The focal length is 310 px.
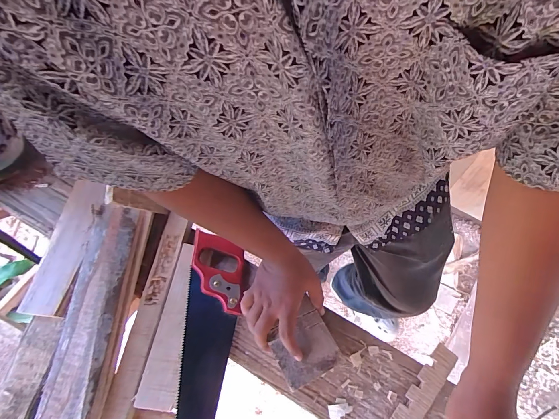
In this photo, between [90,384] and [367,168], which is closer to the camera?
[367,168]

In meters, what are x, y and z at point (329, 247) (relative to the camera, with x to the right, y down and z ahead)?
(0.095, 0.073, 0.561)

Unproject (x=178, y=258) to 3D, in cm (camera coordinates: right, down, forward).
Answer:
(-17.7, 9.1, 56.7)

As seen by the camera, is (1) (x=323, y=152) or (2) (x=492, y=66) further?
(1) (x=323, y=152)

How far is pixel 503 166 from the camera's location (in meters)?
0.25

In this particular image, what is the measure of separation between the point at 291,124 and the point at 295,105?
0.074ft

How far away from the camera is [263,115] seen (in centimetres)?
24.3

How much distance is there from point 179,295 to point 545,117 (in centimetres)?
52.6

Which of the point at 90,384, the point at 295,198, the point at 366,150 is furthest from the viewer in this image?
the point at 90,384

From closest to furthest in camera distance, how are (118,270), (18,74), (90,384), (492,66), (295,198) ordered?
1. (492,66)
2. (18,74)
3. (295,198)
4. (90,384)
5. (118,270)

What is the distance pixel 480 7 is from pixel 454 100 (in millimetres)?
53

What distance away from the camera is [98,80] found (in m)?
0.20

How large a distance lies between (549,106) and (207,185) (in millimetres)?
319

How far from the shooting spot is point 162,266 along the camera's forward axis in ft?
1.86

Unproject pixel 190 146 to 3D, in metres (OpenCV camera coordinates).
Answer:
(-0.077, -0.055, 0.288)

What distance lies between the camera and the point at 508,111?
0.636 ft

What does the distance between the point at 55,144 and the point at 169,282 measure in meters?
0.31

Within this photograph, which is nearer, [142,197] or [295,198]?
[295,198]

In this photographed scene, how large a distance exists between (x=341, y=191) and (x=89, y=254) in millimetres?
464

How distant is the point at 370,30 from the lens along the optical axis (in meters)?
0.20

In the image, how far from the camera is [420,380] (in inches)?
18.14

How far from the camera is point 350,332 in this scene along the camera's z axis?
1.664ft

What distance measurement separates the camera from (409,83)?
0.775 ft
